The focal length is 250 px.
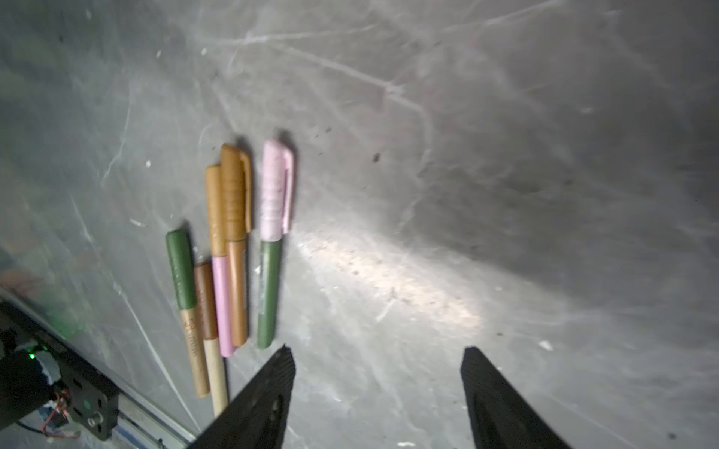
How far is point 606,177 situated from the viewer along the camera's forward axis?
4.41 inches

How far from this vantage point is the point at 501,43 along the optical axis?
114 millimetres

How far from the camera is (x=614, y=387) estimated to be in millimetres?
127

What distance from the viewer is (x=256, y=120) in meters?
0.157

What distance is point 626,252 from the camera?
0.115m

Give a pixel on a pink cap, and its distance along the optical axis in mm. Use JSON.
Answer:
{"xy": [276, 190], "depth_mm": 149}

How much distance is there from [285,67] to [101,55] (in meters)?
0.157

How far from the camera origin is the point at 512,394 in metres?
0.071

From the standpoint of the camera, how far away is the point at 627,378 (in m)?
0.125

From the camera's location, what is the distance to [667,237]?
0.110 meters

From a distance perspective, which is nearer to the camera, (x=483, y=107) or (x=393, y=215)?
(x=483, y=107)

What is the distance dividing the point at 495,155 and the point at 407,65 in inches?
2.38

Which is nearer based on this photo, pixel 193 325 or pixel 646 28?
pixel 646 28

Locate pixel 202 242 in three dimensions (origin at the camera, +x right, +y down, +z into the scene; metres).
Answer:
(-0.131, 0.018, 0.190)

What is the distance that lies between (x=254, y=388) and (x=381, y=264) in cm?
9.0

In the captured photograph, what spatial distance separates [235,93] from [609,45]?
19.2 cm

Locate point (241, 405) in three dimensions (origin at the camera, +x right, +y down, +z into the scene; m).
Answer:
(-0.035, 0.046, 0.065)

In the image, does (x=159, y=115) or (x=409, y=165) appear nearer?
(x=409, y=165)
